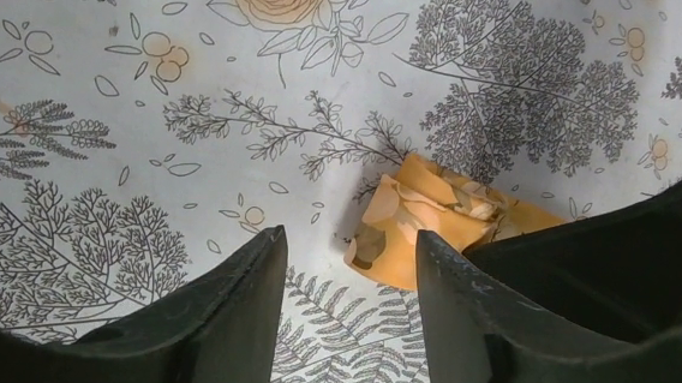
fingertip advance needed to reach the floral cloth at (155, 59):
0.067 m
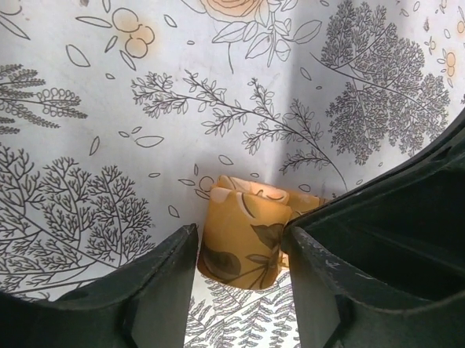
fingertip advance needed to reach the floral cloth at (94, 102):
0.023 m
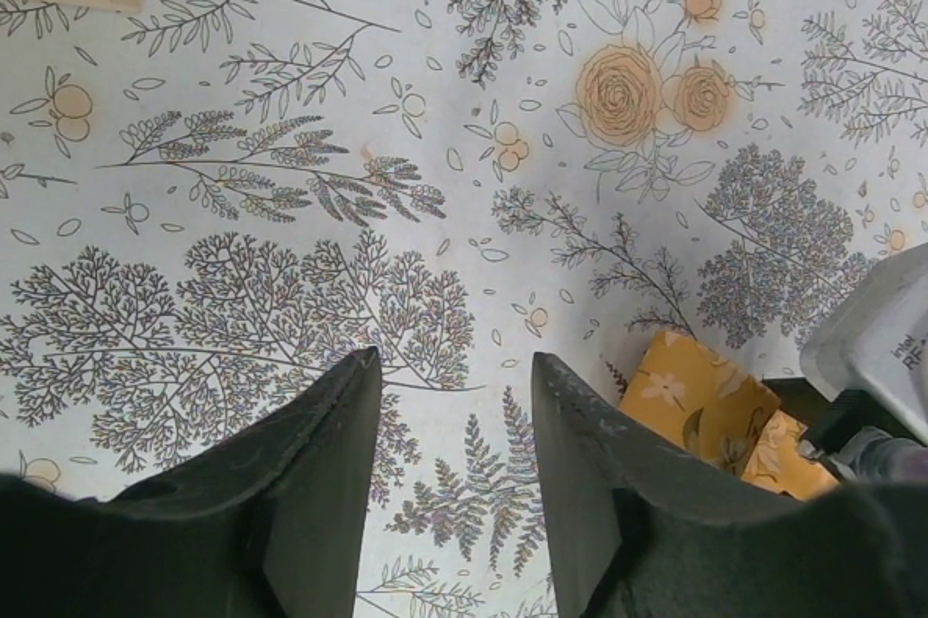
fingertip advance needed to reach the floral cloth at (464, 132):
0.117 m
